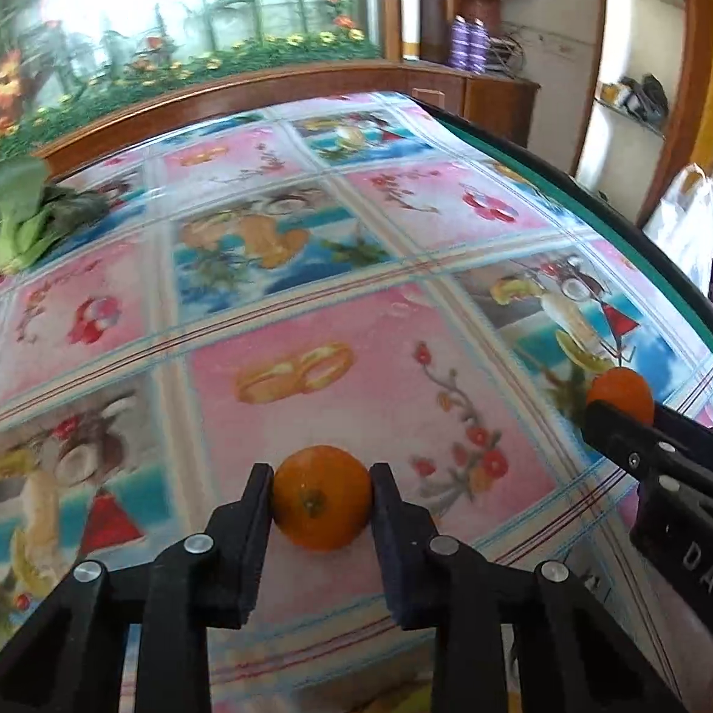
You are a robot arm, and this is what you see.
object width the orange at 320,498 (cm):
2.8
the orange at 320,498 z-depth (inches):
3.8
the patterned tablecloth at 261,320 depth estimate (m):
0.182
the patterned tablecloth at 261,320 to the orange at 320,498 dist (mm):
109
